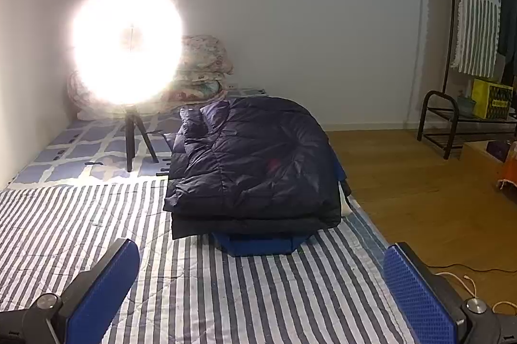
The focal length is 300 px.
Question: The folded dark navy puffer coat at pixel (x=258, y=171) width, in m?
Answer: 0.287 m.

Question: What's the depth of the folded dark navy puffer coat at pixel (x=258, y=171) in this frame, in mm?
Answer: 479 mm.

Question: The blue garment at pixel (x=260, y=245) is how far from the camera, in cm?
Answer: 47.0 cm.

